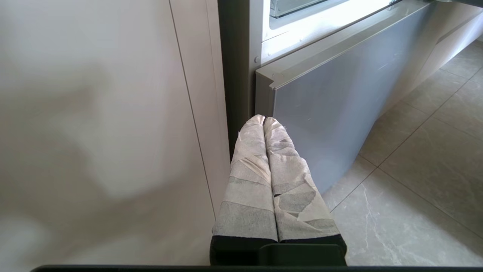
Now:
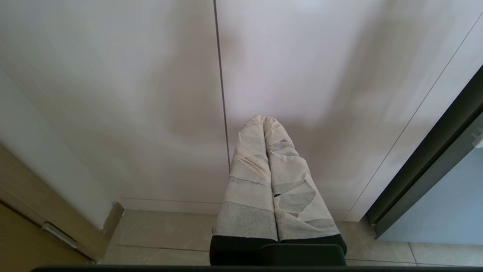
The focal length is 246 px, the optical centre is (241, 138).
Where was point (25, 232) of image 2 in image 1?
out of view
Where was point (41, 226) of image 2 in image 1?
out of view
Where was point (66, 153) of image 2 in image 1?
out of view
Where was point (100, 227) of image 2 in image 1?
out of view
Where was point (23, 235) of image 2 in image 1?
out of view
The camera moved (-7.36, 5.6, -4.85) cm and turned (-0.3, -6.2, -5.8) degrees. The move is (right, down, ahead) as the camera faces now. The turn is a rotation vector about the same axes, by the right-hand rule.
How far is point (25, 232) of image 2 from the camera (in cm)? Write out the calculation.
Same point in image 1: out of view, so can't triangulate
Depth by eye ≈ 63.9 cm
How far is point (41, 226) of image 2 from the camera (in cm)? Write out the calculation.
Same point in image 1: out of view, so can't triangulate
Depth by eye ≈ 67.8 cm
